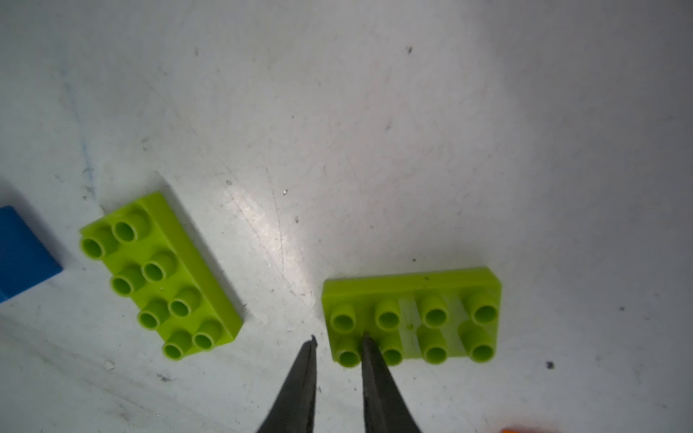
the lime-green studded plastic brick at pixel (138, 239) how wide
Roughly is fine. 33 mm
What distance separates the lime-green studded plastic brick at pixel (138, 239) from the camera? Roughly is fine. 84 mm
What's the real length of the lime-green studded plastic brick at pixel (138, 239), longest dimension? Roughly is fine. 59 mm
